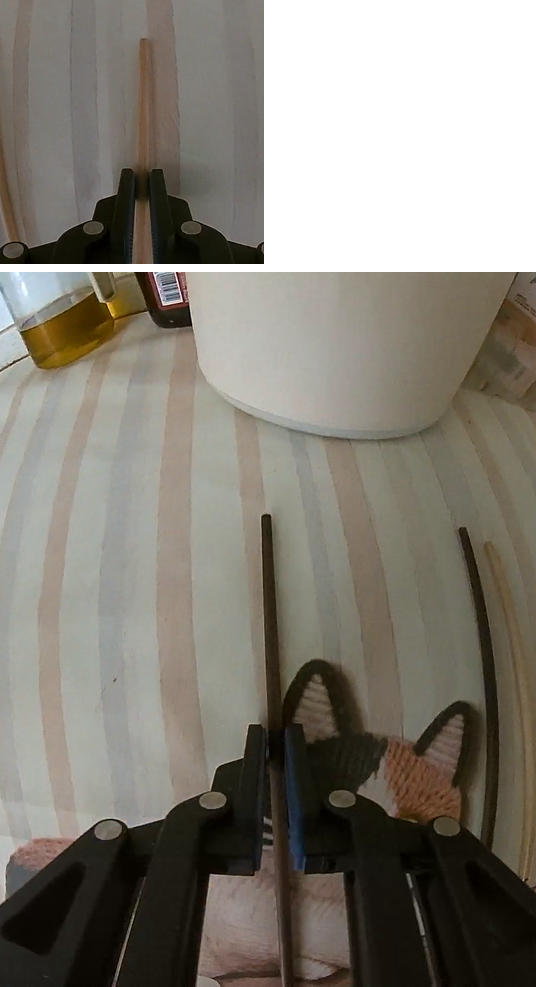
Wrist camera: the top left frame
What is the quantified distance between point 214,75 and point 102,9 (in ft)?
0.229

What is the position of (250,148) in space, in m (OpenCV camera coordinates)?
(0.058, 0.009, 0.119)

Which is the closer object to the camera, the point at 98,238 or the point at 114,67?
the point at 98,238

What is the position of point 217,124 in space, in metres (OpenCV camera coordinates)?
(0.041, -0.003, 0.122)

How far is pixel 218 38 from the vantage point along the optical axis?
118 mm

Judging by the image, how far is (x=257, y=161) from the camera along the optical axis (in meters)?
0.119

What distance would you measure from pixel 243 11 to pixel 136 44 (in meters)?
0.058

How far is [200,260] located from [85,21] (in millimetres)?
127

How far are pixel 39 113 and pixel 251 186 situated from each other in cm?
12.3

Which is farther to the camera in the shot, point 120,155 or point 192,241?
point 120,155

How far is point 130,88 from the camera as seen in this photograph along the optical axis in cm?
13.1

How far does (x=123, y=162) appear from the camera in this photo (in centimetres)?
13.5

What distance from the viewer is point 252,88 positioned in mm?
116

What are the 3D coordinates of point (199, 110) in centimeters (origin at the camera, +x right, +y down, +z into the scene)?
(3.3, -1.0, 12.3)

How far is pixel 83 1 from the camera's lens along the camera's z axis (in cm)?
13.2

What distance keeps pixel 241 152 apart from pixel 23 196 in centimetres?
13.2

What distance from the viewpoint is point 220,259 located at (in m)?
0.061

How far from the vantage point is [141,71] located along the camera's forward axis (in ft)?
0.417

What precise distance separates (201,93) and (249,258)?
0.265 ft

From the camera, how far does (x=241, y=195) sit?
122 millimetres
